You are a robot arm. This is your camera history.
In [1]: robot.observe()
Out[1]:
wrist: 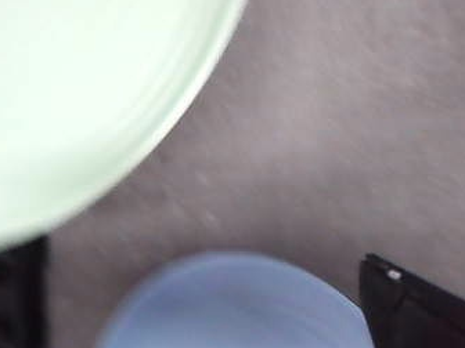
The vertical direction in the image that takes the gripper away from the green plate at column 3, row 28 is down.
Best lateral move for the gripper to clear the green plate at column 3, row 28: right.
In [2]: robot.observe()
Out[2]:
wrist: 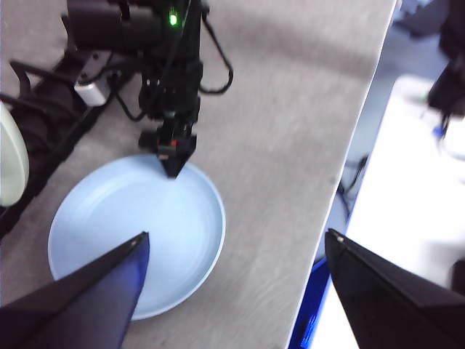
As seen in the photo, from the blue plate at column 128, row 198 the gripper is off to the right.
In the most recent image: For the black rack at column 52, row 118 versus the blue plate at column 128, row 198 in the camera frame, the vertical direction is up.
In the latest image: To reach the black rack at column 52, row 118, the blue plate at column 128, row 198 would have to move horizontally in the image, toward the left.
